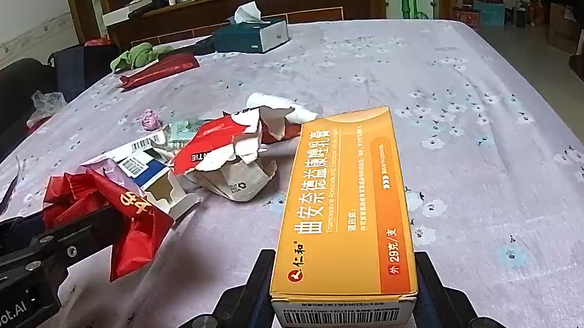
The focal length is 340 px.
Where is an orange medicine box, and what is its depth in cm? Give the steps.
Position in the image: (348, 210)
Opposite edges: (280, 226), (407, 213)
Apparent size = √((407 − 280)² + (226 − 213)²) = 128 px
Physical size ≈ 4.5 cm
Distance = focal length × physical size / apparent size = 340 × 4.5 / 128 = 12.0 cm
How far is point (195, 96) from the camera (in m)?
0.49
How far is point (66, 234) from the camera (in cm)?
11.4
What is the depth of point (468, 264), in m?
0.20
